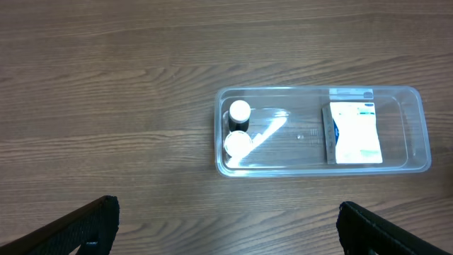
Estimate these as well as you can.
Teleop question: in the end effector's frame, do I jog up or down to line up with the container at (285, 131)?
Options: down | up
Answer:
down
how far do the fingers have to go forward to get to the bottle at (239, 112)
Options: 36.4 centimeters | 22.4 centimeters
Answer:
22.4 centimeters
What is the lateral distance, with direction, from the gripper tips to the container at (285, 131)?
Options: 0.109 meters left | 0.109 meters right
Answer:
0.109 meters right
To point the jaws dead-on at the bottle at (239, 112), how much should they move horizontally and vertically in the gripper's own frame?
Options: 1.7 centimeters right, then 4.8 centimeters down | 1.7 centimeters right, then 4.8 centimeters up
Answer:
1.7 centimeters right, then 4.8 centimeters down
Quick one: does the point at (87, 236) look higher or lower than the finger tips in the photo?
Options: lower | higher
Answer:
lower
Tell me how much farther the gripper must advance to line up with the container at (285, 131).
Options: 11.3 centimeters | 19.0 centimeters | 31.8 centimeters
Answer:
31.8 centimeters
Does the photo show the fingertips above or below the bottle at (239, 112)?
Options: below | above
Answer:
below
